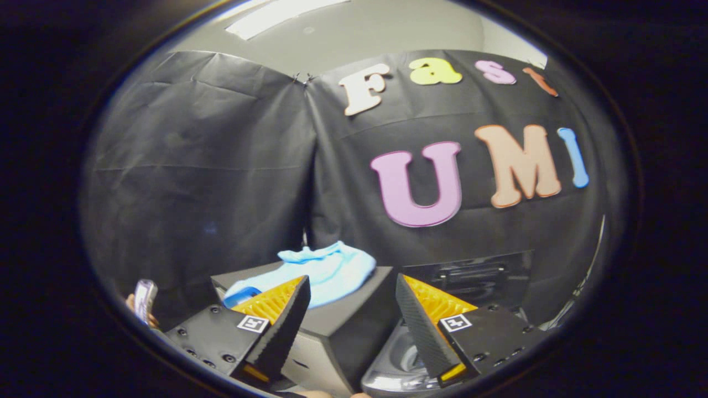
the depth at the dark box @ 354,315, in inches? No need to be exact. That's 8 in.
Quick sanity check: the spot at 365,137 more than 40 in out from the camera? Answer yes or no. no
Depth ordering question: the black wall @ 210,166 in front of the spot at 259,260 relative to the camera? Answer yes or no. yes
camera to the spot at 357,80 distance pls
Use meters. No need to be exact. Roughly 0.64 m.
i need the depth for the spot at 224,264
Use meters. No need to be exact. I'd say 0.41 m.
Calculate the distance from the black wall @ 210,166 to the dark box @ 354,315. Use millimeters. Approximately 551 mm.
